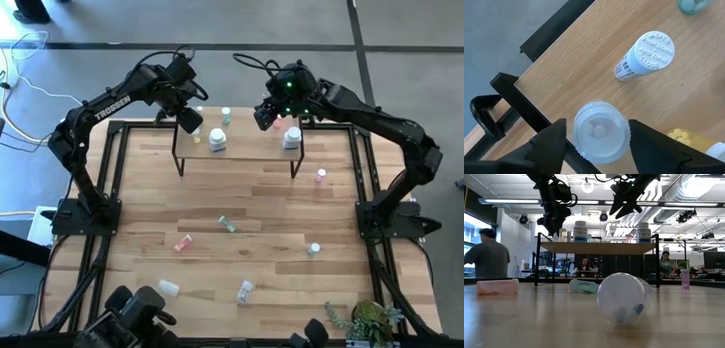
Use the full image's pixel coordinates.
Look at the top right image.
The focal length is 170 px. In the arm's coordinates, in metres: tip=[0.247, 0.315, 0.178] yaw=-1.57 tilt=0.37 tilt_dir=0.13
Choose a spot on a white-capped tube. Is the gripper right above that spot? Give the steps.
White-capped tube: at (646, 54)
Spot straight below the gripper: (600, 127)
Error right in the picture ≈ 0.019 m
Error up in the picture ≈ 0.037 m
Picture right, in the arm's axes = (cos(yaw), sin(yaw)) = (cos(-1.57), sin(-1.57)) = (0.001, -1.000)
Picture up, in the arm's axes = (-sin(yaw), cos(yaw)) = (1.000, 0.001)
Move = error right × picture right + error up × picture up = 0.019 × (0.001, -1.000) + 0.037 × (1.000, 0.001) = (0.037, -0.019) m
Goal = tip + move = (0.247, 0.315) + (0.037, -0.019) = (0.284, 0.296) m
Length of the move = √(0.037² + (-0.019)²) = 0.042 m
Lined up (within 0.02 m)? 0.042 ≥ 0.02, so no
